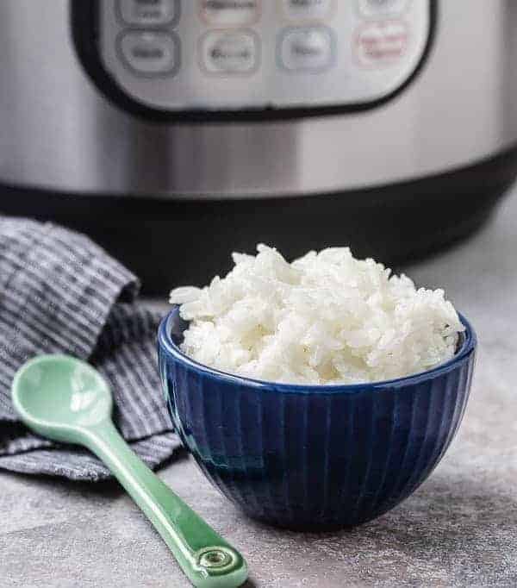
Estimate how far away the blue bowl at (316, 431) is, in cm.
71.2
